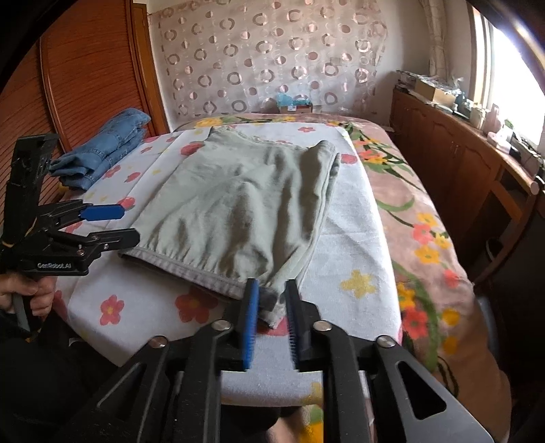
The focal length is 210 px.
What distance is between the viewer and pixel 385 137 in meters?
1.17

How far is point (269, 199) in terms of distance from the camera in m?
0.21

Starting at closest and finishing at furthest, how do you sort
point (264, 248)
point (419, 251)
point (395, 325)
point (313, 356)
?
point (313, 356) < point (395, 325) < point (264, 248) < point (419, 251)

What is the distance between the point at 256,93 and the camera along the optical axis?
179.2cm

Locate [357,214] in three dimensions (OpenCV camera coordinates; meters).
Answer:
(0.081, -0.018, 0.202)

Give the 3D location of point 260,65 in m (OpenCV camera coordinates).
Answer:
(-0.138, -1.565, 1.569)

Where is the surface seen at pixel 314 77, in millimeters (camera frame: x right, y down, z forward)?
(363, -1450, 1610)

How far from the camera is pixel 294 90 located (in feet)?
5.70

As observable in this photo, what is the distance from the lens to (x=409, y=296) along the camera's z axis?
1.315ft

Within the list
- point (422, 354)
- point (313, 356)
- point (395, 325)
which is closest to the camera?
point (313, 356)

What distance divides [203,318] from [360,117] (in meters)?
2.26

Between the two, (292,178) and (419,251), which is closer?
(292,178)

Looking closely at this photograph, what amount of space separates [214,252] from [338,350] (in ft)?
0.41

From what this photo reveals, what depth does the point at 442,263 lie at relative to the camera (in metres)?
0.44

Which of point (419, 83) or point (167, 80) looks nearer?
point (419, 83)

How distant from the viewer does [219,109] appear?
194.6 centimetres

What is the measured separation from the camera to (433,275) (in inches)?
16.67

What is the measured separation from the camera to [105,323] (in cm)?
12.7

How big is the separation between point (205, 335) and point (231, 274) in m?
0.08

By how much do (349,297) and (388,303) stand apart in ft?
0.10

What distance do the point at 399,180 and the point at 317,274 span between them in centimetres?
75.0

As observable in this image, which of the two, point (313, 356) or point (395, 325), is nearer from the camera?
point (313, 356)

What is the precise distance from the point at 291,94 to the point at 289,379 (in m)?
2.19
